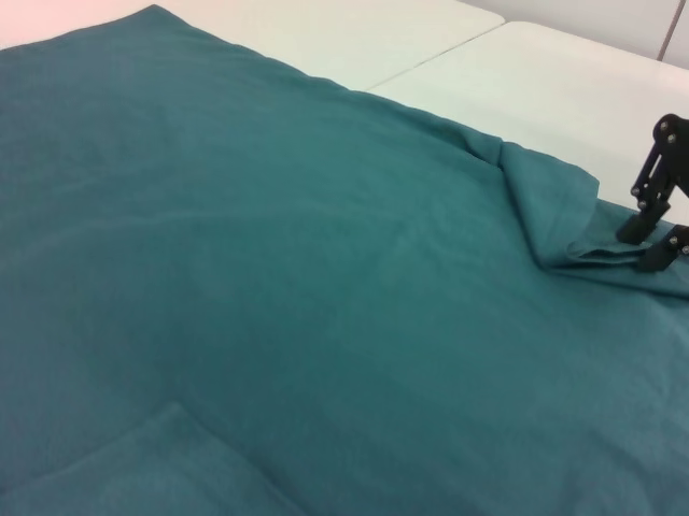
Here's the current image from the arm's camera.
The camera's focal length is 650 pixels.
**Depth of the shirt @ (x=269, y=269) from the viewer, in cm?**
Its depth is about 39.8 cm.

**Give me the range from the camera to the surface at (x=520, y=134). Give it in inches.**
Depth: 22.5 in.

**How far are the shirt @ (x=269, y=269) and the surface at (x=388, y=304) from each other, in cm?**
About 7.6 cm apart.

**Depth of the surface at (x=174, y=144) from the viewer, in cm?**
That's 50.8 cm.

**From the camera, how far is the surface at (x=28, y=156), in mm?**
Estimated at 478 mm.

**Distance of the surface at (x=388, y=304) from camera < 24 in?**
yes

